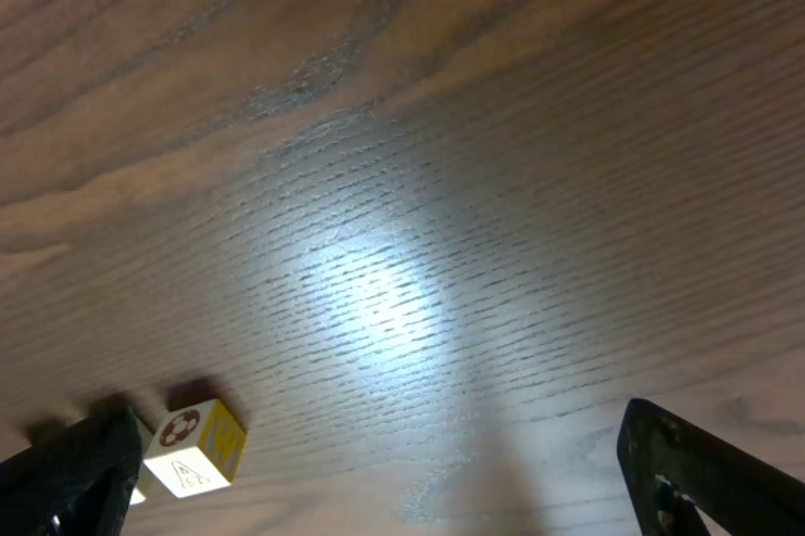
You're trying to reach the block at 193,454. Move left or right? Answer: It's left for the block at 193,454.
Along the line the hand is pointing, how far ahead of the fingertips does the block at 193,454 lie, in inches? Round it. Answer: About 3 in along the axis.
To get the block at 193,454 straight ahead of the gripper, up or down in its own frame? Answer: Shift down.
